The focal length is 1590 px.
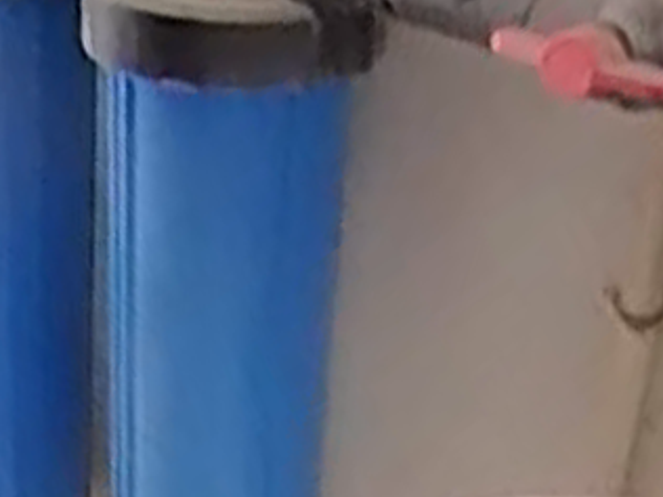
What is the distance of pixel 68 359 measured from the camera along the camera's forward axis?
1.261 m

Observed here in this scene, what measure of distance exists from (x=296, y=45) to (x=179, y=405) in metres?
0.322

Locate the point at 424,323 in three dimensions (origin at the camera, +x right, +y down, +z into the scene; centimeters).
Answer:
(6.0, 4.9, 104.2)

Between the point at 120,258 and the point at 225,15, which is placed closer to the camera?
the point at 225,15

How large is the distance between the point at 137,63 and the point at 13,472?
0.480m

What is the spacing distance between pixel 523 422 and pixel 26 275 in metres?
0.419

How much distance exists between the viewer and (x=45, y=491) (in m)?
1.306

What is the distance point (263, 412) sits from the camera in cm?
106.8

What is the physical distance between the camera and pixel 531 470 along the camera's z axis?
3.326 feet

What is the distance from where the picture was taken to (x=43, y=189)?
1184mm

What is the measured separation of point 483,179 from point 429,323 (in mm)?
106

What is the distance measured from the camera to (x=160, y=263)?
103.3cm

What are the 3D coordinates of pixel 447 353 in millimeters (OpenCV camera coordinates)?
(75, 68, 1034)

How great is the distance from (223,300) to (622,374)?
0.269 m

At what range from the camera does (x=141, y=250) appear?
1029 mm

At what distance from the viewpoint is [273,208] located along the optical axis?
1.032 meters

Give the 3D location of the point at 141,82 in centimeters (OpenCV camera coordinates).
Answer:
(-11.1, -9.7, 93.1)

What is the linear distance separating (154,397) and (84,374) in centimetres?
16.7

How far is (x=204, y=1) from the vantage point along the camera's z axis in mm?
924
